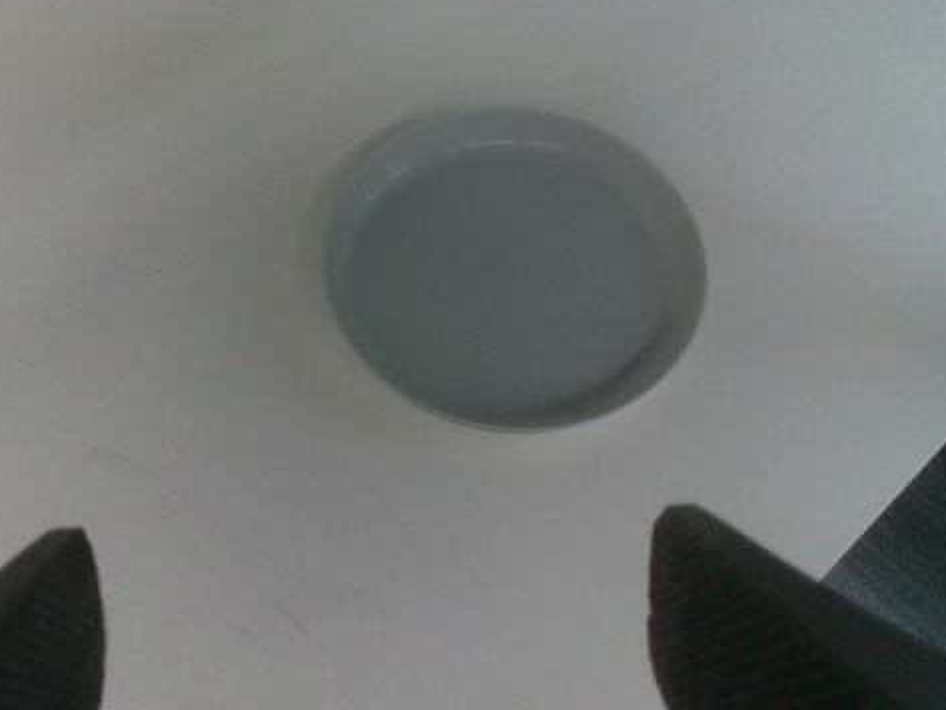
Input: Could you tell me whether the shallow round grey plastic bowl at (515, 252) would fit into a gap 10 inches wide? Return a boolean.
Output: true
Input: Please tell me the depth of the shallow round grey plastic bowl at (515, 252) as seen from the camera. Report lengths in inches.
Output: 18 inches from the camera.
